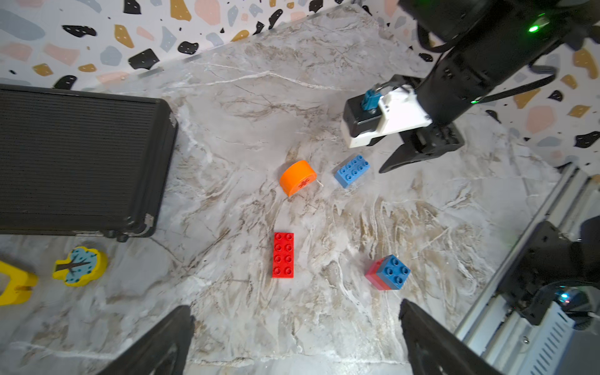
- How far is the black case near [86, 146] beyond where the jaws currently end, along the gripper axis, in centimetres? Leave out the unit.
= 23.7
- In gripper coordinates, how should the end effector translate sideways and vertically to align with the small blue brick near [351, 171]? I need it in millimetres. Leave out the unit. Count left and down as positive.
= [-102, 54]
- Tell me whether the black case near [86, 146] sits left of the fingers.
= Yes.
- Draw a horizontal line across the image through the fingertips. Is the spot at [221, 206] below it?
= No.
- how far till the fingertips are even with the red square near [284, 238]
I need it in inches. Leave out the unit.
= 8.1
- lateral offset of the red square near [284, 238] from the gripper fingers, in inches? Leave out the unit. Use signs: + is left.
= 0.8
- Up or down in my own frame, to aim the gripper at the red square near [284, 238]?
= down
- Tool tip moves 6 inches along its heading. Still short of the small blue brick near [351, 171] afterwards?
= Yes.
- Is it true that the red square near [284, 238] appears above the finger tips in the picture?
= Yes.
